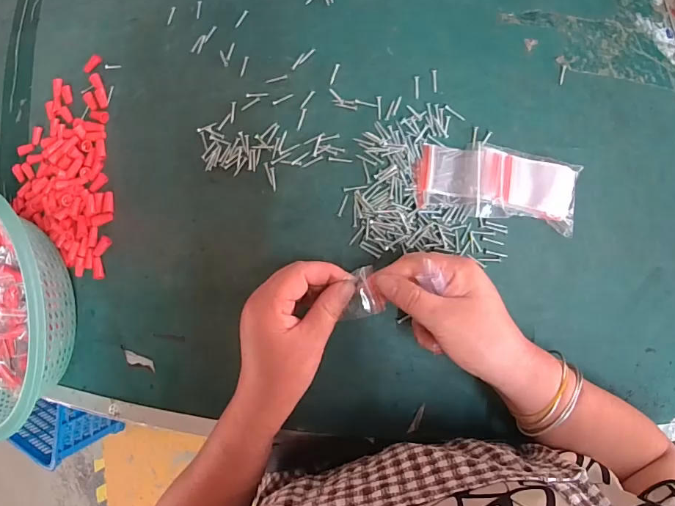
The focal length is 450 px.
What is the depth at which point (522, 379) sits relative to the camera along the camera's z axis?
286 millimetres

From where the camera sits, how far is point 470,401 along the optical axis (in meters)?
0.367

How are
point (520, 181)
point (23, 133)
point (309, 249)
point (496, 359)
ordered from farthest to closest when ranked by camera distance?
1. point (23, 133)
2. point (309, 249)
3. point (520, 181)
4. point (496, 359)

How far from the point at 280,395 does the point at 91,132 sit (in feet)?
1.089

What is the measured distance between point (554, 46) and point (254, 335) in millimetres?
366

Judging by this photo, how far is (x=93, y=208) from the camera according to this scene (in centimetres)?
40.5

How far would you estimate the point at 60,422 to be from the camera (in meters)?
0.910

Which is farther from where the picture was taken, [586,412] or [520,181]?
[520,181]

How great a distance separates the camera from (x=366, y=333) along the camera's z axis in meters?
0.375

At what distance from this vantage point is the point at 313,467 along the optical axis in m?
0.352

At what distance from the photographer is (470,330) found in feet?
0.937

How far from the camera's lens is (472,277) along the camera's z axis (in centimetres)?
30.0

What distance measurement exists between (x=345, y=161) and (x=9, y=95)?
44.4 centimetres

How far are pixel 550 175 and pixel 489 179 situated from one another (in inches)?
2.18

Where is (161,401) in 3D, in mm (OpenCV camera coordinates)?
(-169, 149, 406)

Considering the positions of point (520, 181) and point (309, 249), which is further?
point (309, 249)

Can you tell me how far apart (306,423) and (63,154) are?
36.8 cm

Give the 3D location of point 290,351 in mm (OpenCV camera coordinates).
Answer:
(-31, 66, 298)

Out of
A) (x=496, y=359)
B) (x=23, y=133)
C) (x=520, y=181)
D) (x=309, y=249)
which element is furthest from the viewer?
(x=23, y=133)

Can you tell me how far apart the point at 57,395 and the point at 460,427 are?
1.347 feet

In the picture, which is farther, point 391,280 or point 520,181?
point 520,181

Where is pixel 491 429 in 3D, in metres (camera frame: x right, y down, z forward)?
(0.139, 0.154, 0.359)

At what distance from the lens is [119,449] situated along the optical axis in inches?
49.28
